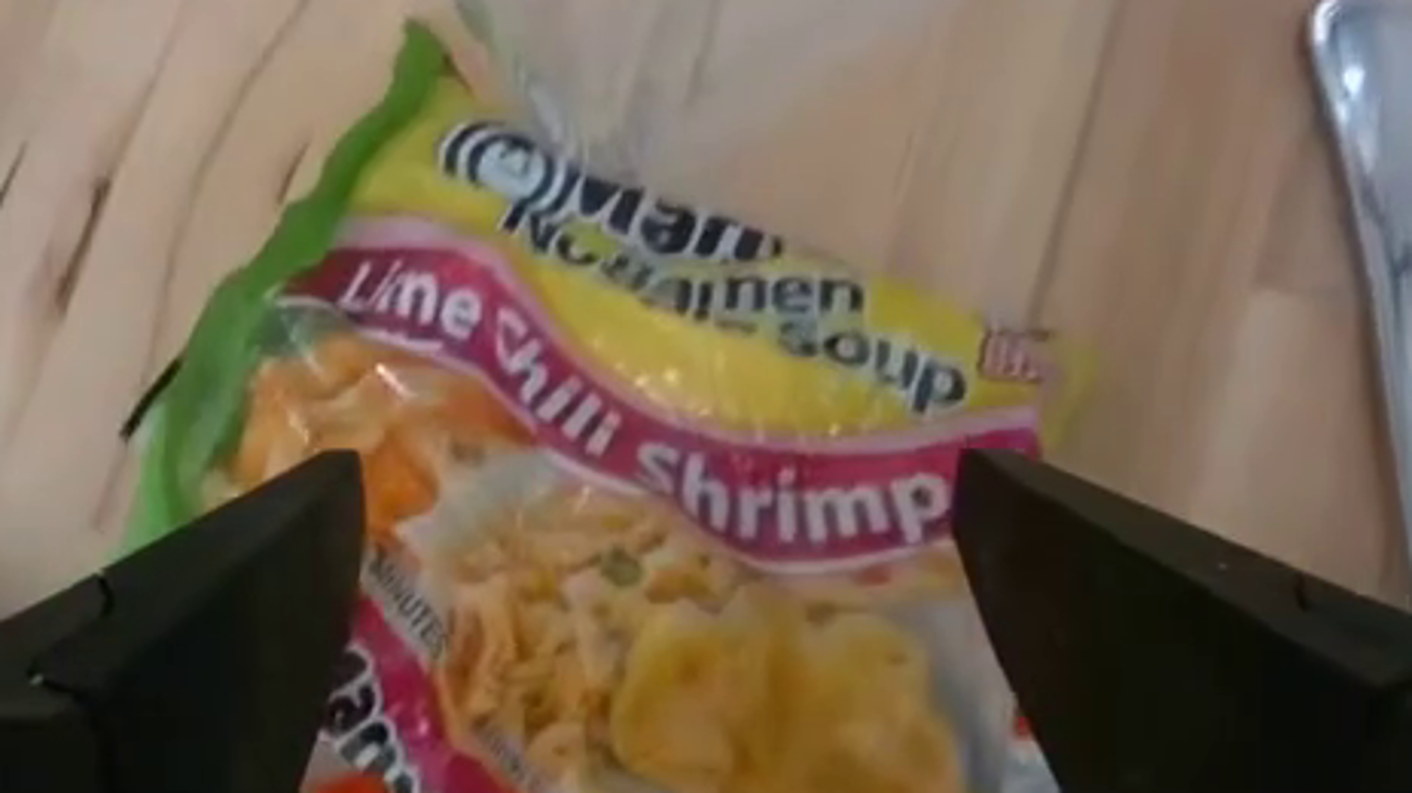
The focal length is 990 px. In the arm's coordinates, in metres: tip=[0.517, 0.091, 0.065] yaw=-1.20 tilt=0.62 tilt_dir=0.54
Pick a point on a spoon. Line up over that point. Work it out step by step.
Spoon: at (1376, 41)
Spot straight below the gripper: (681, 507)
Gap right in the image ≈ 0.129 m
Gap up in the image ≈ 0.087 m
Image right, in the arm's axes = (cos(yaw), sin(yaw)) = (cos(-1.20), sin(-1.20)) = (0.362, -0.932)
Image up, in the arm's axes = (-sin(yaw), cos(yaw)) = (0.932, 0.362)
Move = gap right × image right + gap up × image up = 0.129 × (0.362, -0.932) + 0.087 × (0.932, 0.362) = (0.128, -0.089) m
Target = tip + move = (0.517, 0.091) + (0.128, -0.089) = (0.645, 0.002) m
Distance to move = √(0.128² + (-0.089)²) = 0.156 m
Lined up before moving (within 0.02 m)? 0.156 ≥ 0.02, so no
